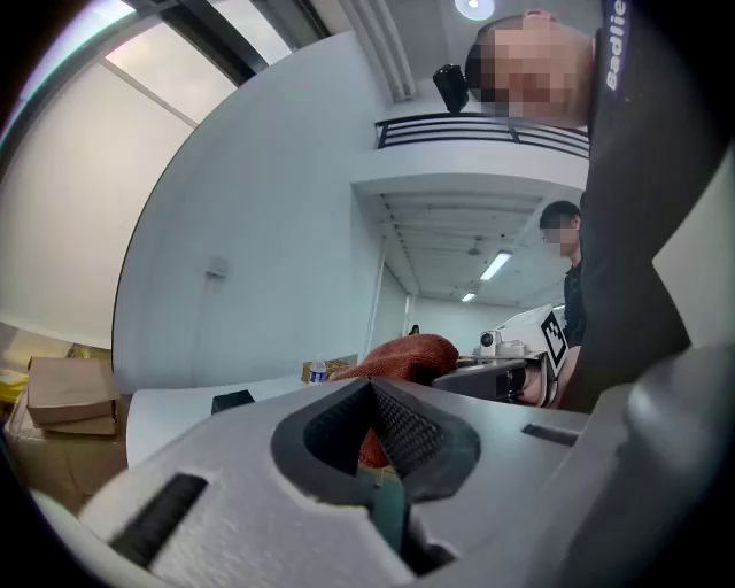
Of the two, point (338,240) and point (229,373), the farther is point (338,240).
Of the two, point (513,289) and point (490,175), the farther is point (513,289).
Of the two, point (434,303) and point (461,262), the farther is point (434,303).
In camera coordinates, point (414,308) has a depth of 17 ft.
